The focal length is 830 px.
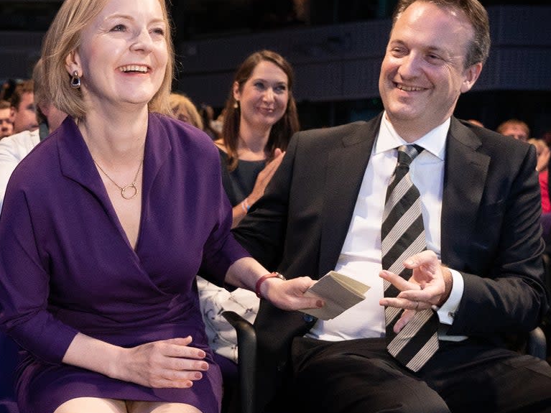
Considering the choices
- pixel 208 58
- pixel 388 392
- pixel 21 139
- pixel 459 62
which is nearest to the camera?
pixel 388 392

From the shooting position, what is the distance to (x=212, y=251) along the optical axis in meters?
2.13

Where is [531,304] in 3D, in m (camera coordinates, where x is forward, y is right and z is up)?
(2.06, 0.63, -0.24)

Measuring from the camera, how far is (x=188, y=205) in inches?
78.2

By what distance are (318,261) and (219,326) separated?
19.6 inches

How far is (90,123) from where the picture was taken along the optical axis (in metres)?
1.96

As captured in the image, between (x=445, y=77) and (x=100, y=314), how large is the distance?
1066 millimetres

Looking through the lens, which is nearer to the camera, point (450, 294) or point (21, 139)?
point (450, 294)

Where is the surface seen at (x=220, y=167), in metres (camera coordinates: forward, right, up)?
(2.05, -0.14, 0.10)

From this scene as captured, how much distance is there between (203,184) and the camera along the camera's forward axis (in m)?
2.02

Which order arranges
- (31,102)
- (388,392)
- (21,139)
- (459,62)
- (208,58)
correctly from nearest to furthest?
(388,392) → (459,62) → (21,139) → (31,102) → (208,58)

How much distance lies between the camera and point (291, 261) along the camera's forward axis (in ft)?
7.28

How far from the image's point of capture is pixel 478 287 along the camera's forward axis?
196 cm

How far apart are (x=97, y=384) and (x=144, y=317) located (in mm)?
200

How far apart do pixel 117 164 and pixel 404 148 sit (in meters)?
0.75

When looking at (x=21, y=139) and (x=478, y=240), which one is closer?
(x=478, y=240)

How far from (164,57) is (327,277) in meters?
0.65

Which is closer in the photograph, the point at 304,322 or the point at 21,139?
the point at 304,322

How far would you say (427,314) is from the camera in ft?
6.62

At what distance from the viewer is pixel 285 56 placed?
1351cm

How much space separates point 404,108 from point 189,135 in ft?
1.85

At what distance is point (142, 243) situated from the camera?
1.88 m

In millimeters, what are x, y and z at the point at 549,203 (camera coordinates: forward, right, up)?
(4467, 1459, 15)
